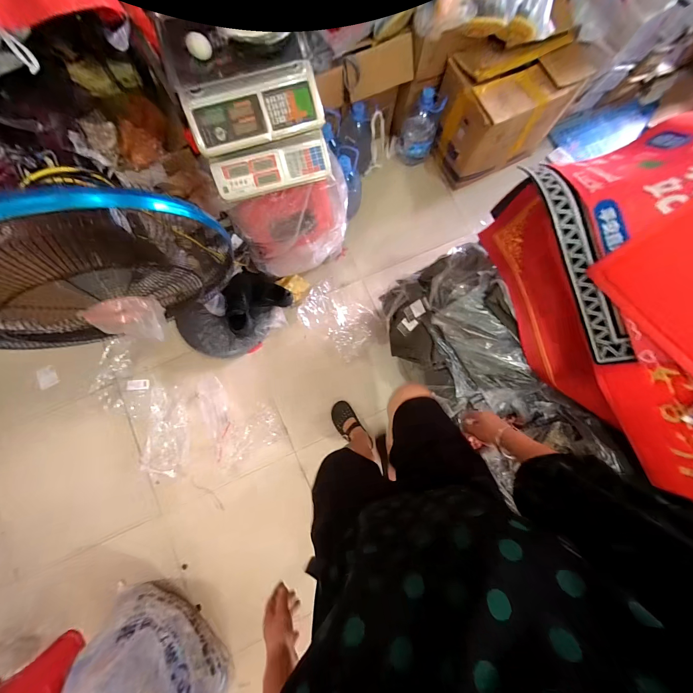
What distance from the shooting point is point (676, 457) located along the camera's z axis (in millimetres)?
671

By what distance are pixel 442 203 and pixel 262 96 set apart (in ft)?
3.517

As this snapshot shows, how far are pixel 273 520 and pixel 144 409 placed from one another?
0.713 meters

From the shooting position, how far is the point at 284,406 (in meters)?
1.319

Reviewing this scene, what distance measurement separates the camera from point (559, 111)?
45.58 inches

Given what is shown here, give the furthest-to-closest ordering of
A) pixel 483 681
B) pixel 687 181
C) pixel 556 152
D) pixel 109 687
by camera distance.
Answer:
pixel 556 152 → pixel 109 687 → pixel 687 181 → pixel 483 681

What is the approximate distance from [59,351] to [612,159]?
2038mm

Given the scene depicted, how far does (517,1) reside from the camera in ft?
3.105

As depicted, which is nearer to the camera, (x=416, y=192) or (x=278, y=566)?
(x=278, y=566)

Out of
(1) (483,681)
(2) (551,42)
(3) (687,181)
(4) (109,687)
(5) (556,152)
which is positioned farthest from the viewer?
(5) (556,152)

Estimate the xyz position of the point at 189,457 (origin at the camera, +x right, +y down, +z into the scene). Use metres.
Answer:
(-0.653, 0.461, 1.231)

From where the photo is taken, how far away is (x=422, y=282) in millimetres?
1017

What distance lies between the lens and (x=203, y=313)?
1.294 metres

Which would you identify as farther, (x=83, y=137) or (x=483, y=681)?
(x=83, y=137)

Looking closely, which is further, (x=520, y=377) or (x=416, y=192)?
(x=416, y=192)

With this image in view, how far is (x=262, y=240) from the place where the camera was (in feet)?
3.506

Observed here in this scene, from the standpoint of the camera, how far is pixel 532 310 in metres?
0.850

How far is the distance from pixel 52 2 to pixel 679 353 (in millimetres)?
1285

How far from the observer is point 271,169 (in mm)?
823

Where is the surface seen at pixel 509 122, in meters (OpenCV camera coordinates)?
(0.608, -0.837, 1.109)

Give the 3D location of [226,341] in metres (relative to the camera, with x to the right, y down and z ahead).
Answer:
(-0.525, -0.022, 1.299)

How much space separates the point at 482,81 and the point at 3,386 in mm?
2304

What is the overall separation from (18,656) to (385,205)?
2.457 metres
